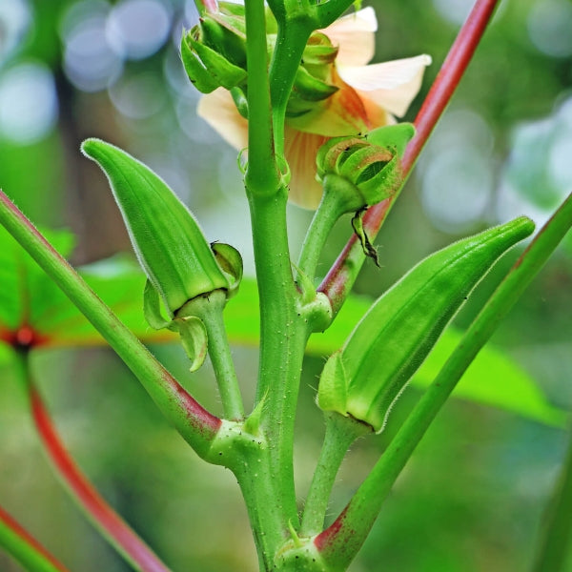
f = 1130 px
* **the green okra pod @ <409, 325> width estimate:** 2.0cm
* **the green okra pod @ <409, 325> end-to-end length:** 7.7cm
* **the green leaf @ <474, 384> range from camera:** 54.5cm
* **the flower petal @ <388, 82> distance to camera:** 35.7cm
